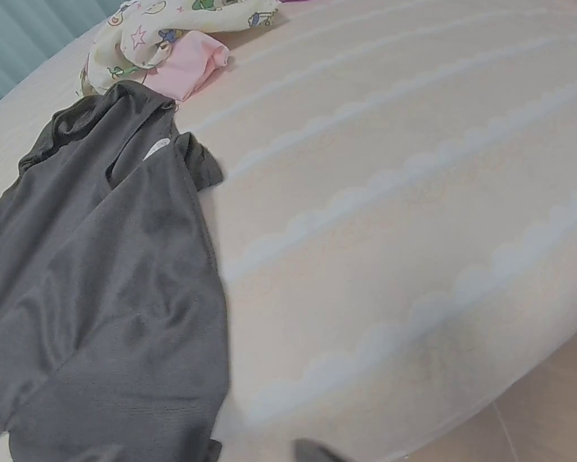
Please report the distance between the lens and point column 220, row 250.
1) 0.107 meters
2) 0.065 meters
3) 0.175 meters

3)

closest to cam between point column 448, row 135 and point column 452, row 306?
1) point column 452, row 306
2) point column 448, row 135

1)

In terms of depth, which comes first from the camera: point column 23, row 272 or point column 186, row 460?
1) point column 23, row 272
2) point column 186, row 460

2)

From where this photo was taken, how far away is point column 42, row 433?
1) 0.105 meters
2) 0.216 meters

1)

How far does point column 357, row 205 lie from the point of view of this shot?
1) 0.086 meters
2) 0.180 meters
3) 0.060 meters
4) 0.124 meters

2)

